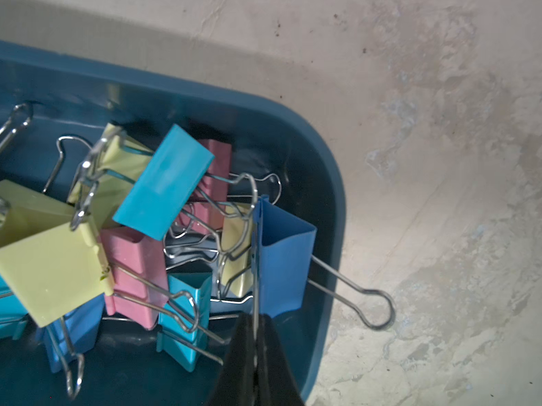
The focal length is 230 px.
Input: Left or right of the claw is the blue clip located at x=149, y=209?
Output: Going by the photo, left.
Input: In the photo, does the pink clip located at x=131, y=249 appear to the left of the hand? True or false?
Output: True.
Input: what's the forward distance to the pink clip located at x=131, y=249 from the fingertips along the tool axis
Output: Roughly 1.4in.
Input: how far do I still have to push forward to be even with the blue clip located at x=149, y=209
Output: Roughly 1.4in.
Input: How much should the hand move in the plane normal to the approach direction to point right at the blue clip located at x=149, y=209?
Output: Go 2.1in to the left and 1.3in up.
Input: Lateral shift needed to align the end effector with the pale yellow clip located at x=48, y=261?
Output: About 3.7in to the left, I think.
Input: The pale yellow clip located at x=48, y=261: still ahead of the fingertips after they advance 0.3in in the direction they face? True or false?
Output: True.
